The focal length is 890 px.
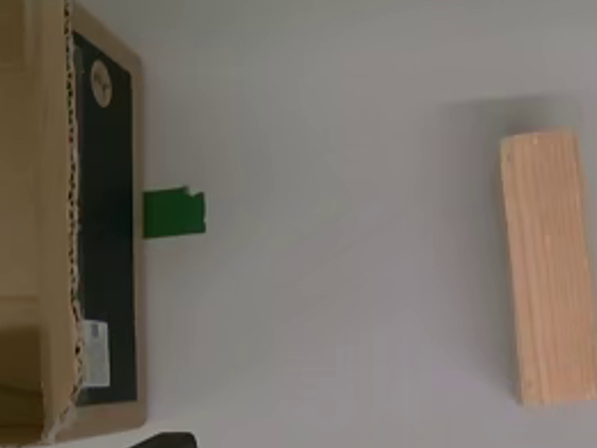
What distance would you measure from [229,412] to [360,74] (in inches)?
7.57

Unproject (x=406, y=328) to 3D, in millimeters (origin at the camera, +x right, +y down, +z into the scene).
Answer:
(57, 55, 459)

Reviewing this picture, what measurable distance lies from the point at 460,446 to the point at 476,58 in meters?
0.206

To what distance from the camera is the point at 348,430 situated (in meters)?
0.457

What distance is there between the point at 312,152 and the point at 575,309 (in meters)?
0.170

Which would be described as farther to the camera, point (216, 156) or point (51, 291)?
point (216, 156)

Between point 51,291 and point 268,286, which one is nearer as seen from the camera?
point 51,291

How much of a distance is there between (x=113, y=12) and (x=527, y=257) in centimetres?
26.8

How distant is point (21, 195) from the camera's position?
1.662 ft

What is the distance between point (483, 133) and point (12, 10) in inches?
9.27

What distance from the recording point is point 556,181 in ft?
1.293

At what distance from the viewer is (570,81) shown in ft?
1.517

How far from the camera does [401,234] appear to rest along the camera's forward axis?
46.7 centimetres

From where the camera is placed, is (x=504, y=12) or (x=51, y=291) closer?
(x=51, y=291)

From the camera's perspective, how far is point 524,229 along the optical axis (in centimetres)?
39.3

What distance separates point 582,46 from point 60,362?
0.302 m

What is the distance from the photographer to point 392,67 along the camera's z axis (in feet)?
1.579

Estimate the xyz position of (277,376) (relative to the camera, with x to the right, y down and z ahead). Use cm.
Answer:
(-1.0, 8.0, 46.8)

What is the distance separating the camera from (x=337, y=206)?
0.476m

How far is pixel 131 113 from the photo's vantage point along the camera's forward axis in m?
0.487

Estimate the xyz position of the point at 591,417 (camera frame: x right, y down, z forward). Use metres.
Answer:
(0.151, 0.099, 0.434)
